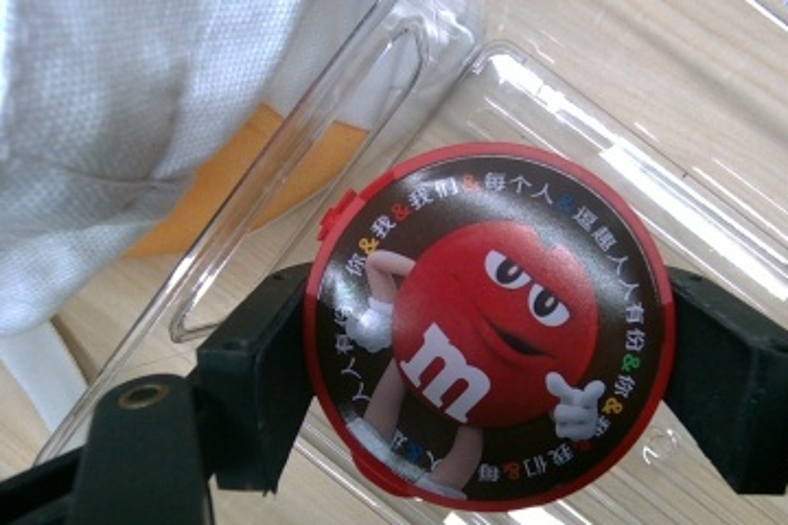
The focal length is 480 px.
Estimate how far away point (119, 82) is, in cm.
6.1
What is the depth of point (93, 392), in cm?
16.3
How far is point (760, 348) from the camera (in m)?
0.07
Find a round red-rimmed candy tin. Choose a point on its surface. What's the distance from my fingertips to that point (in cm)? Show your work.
Where the fingertips would meet: pixel (474, 289), depth ≈ 11.2 cm
Round red-rimmed candy tin: pixel (491, 322), depth ≈ 7.2 cm
Forward = object depth − fingertip depth = 7.2 − 11.2 = -4.0 cm
Right of the fingertips ≈ -0.1 cm
Down from the fingertips ≈ 0.3 cm
Straight-line distance = √(forward² + right² + down²) = √((-4.0)² + (-0.1)² + 0.3²) = 4.0 cm
